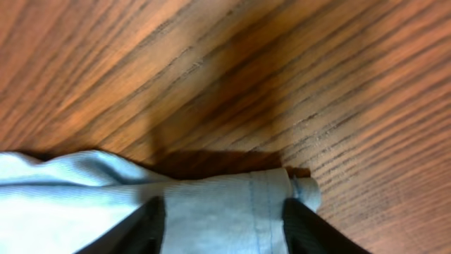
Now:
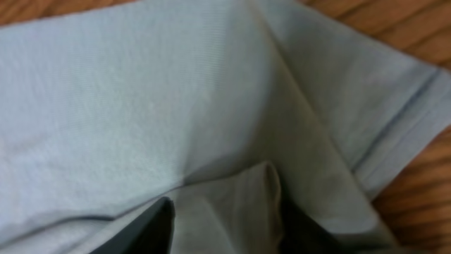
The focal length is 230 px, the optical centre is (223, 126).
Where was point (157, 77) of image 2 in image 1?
out of view
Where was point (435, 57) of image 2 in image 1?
out of view
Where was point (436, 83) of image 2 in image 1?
out of view
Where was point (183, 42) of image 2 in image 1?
out of view
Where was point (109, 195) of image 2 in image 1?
out of view
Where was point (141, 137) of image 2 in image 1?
out of view
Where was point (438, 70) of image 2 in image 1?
out of view
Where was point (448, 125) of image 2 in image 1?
out of view
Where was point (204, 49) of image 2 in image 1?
out of view
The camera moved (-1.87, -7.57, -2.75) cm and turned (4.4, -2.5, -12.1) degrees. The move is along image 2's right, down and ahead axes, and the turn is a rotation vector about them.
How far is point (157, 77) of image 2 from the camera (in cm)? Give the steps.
Match in image 1: out of view, so can't triangulate
Depth by eye ≈ 9.9 cm
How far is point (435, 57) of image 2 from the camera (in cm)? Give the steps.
Match in image 1: out of view, so can't triangulate
Depth by eye ≈ 7.9 cm
